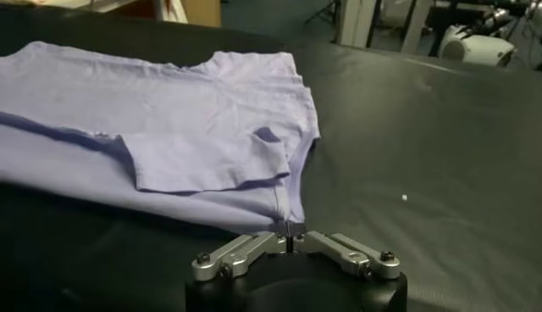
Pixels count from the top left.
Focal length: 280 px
[INFO] 3D dist the T-shirt at pixel (170, 110) to the spot at pixel (482, 180) (cm): 39.0
[INFO] 3D dist the spot at pixel (334, 204) to the spot at pixel (256, 163) (cm): 9.1
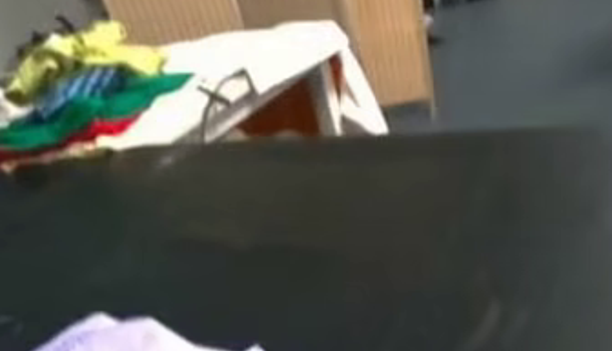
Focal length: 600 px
[INFO] 3D dist the spot at pixel (33, 331) to the spot at pixel (310, 220) (cm): 23.3
[INFO] 3D dist the spot at pixel (512, 193) to the spot at pixel (40, 97) (cm): 75.0
